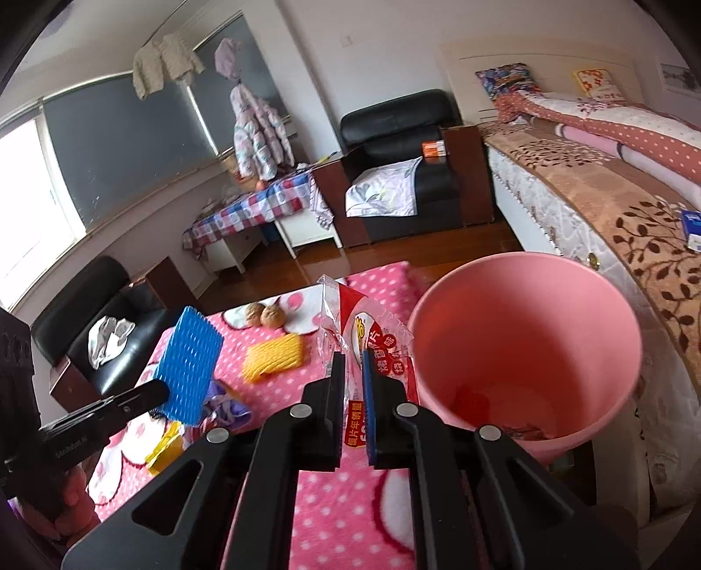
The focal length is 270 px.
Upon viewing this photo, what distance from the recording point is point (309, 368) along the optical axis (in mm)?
293

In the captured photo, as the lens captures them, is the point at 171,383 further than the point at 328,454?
Yes

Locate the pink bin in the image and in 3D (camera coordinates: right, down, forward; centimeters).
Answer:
(526, 307), at (21.1, 2.2, 27.8)

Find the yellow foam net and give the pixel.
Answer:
[274, 356]

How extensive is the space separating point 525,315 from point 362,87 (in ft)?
6.55

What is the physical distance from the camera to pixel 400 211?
1.34m

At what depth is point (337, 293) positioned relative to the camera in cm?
14.1

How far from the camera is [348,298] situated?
0.464ft

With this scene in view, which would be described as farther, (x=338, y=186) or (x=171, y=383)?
(x=338, y=186)

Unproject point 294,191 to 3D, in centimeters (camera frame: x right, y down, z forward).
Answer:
(-33.8, -57.5, 149.8)

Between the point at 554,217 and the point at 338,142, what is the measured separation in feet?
5.58

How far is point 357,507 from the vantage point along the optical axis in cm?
15.1

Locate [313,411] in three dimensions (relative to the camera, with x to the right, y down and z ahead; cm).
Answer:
(-1.2, 3.9, 8.0)

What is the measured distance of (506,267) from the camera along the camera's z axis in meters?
0.27

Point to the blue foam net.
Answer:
(189, 364)

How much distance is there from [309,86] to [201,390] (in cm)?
211.4

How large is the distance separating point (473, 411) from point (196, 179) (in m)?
2.57

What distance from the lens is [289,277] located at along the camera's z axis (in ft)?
5.52

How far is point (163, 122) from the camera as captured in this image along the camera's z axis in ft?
5.30

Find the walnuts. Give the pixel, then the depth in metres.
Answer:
[263,315], 0.369 metres

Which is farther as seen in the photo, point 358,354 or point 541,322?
point 541,322

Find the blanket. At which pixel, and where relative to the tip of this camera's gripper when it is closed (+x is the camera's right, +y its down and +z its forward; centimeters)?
[351,504], offset (-0.2, 12.4, 2.5)
